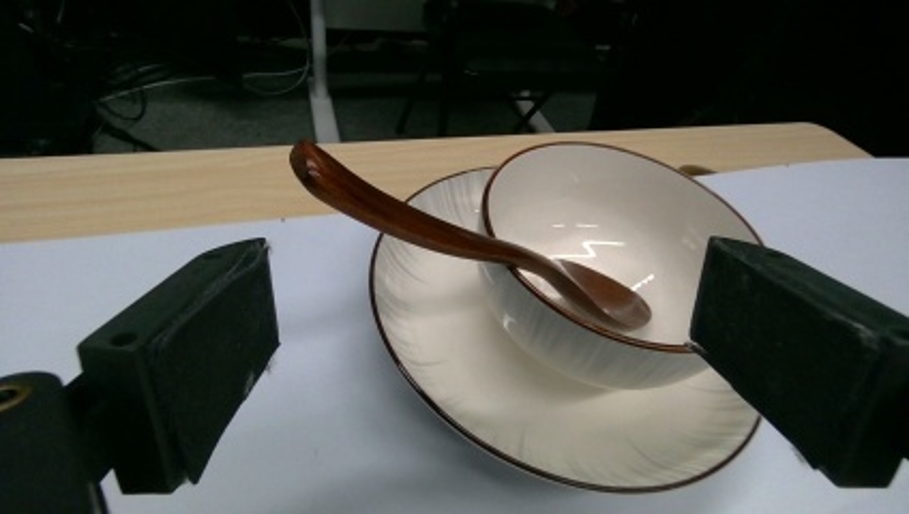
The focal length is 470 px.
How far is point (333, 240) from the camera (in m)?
0.251
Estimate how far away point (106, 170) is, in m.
0.291
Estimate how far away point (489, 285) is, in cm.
17.6
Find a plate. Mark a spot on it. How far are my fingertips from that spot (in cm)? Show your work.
Where the fingertips would meet: at (496, 283), depth ~ 11.2 cm
Plate: at (451, 354), depth ~ 20.5 cm
Forward = object depth - fingertip depth = 20.5 - 11.2 = 9.3 cm
Right of the fingertips ~ -1.1 cm
Down from the fingertips ~ 3.7 cm
Distance = sqrt(forward**2 + right**2 + down**2) = sqrt(9.3**2 + (-1.1)**2 + 3.7**2) = 10.1 cm
